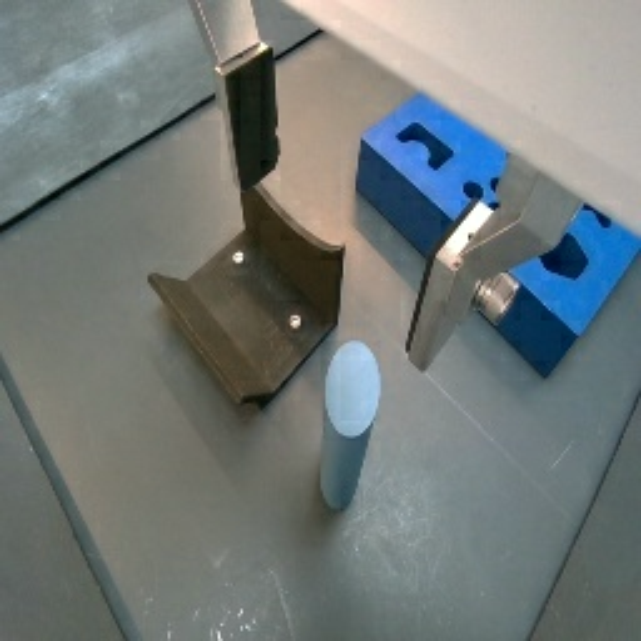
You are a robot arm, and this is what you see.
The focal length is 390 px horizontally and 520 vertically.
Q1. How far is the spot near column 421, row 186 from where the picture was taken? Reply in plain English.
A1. Looks like 34.7 cm.

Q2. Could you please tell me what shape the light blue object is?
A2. A cylinder with a slanted top

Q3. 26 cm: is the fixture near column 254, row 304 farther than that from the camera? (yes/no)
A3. Yes.

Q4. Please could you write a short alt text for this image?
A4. A robot gripper above a dark bracket, a pale blue peg and a blue block with cut-outs.

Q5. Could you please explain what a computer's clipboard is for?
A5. It temporarily holds copied or cut content so that it can be pasted elsewhere.

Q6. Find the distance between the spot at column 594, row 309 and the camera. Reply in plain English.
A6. Looks like 29.3 cm.

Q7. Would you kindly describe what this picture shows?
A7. Two gripper fingers reach over a grey surface that holds a dark bracket with two screws, a pale blue cylinder with an angled top, and a bright blue block with cut-out holes.

